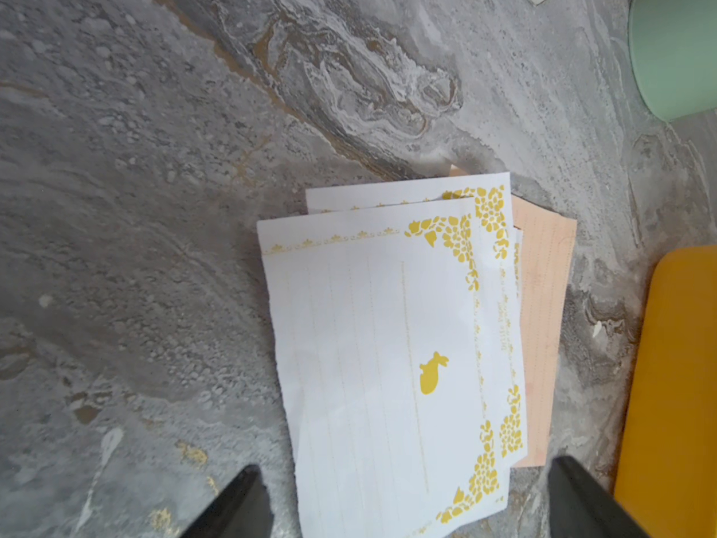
farthest of the spot at column 367, row 50 and the spot at column 40, row 258: the spot at column 367, row 50
the spot at column 702, row 13 z-depth: 218 millimeters
the spot at column 278, row 292 depth (from camera): 140 millimeters
the spot at column 198, row 159 z distance from camera: 137 millimeters
sensor-to-spot at column 171, row 175 distance: 134 millimeters
